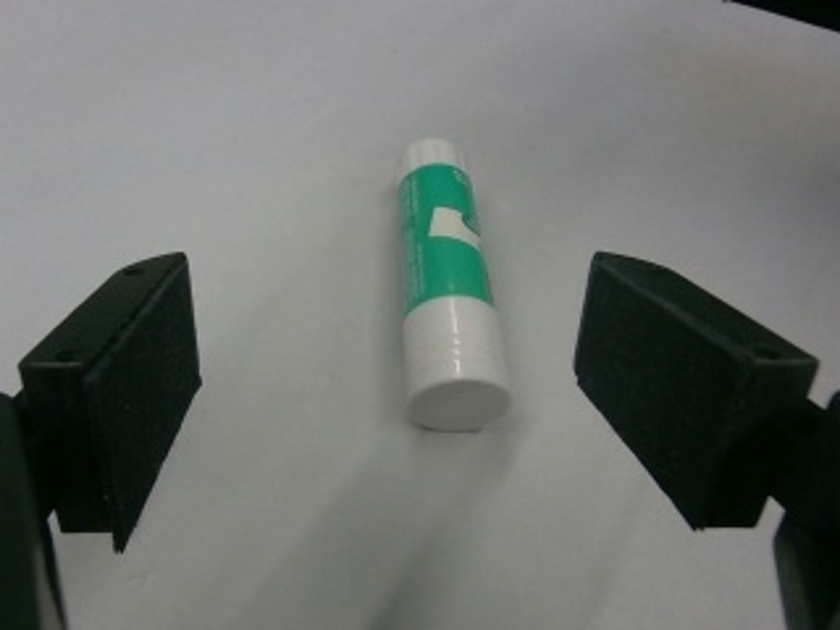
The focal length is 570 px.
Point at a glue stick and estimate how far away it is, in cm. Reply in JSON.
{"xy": [458, 389], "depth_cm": 13.6}
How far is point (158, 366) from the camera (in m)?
0.089
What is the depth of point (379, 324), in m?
0.171
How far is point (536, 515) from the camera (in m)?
0.135
